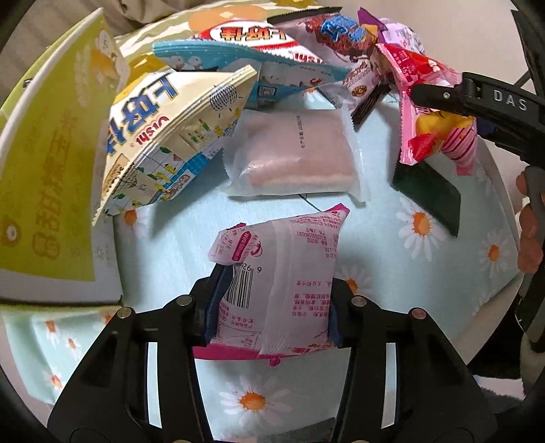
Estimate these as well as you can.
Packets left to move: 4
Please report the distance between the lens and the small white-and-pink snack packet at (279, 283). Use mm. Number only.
88
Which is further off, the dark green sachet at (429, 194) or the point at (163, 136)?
dark green sachet
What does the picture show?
A black gripper is at a pink packet on a pale blue floral cloth, with other colourful packets nearby.
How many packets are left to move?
4 packets
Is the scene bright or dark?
Fairly bright.
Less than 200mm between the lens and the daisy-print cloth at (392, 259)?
yep
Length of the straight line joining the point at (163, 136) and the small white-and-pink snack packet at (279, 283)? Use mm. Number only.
91
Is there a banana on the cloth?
No, there isn't.
